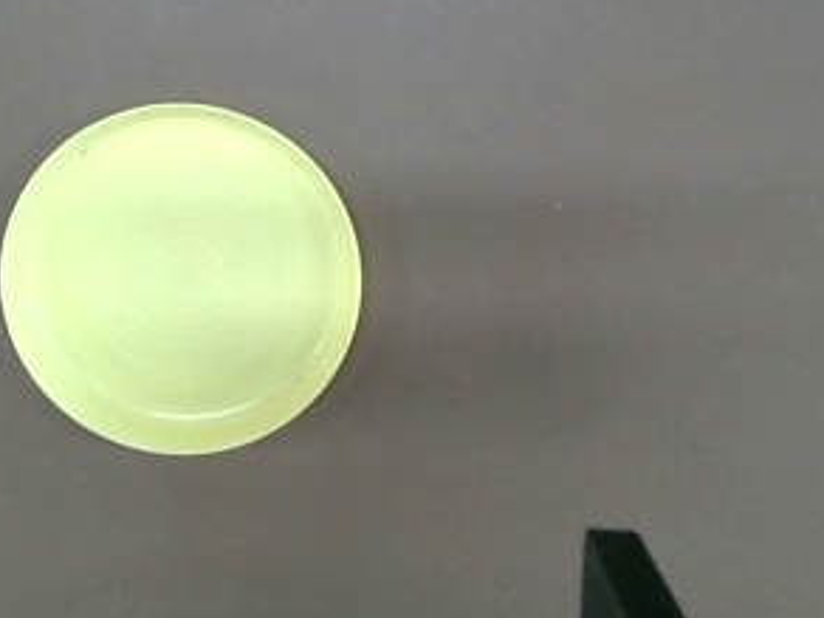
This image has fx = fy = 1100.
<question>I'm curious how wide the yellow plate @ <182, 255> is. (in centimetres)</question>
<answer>18.7</answer>
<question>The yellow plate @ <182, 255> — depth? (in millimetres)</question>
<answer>577</answer>
